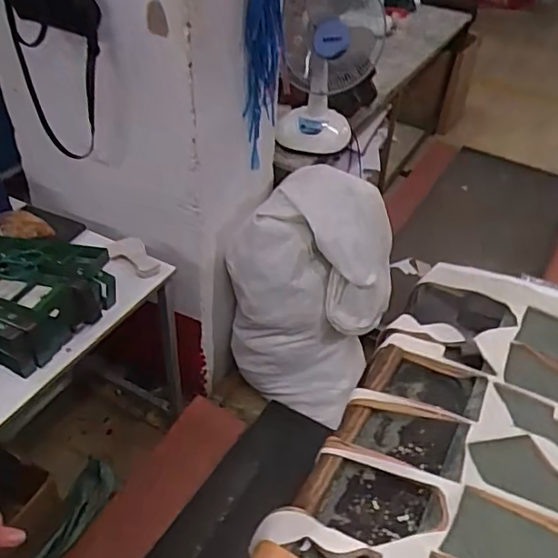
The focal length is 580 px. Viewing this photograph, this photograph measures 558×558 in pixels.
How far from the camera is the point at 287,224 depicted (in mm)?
1650

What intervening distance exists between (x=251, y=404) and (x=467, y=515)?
1.43 metres

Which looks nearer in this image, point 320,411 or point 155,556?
point 155,556

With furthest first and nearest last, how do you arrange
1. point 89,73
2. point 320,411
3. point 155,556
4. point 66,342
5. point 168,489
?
1. point 320,411
2. point 168,489
3. point 155,556
4. point 89,73
5. point 66,342

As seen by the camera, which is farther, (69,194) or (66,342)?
(69,194)

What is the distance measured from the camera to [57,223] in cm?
158.2

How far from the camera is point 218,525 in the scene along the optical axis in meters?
1.58

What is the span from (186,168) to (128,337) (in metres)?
0.65

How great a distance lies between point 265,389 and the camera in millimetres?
1945

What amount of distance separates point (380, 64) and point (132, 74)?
1651mm

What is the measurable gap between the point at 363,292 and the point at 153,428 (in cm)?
83.7

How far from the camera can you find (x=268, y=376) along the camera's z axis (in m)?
1.93

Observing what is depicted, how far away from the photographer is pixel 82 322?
50.32 inches

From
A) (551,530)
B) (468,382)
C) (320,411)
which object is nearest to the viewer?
(551,530)

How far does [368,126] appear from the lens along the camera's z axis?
236.6 centimetres

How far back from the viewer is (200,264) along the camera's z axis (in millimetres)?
1696

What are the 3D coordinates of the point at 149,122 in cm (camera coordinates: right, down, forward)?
(-32.6, -39.4, 145.6)

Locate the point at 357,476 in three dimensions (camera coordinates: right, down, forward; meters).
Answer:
(0.100, 0.252, 0.739)

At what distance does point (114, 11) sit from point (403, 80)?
169.4 centimetres

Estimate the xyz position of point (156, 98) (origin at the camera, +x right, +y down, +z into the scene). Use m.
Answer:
(-0.295, -0.435, 1.397)

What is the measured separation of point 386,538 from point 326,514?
2.94 inches

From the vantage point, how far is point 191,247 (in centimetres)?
163.9

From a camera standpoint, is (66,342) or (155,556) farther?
(155,556)
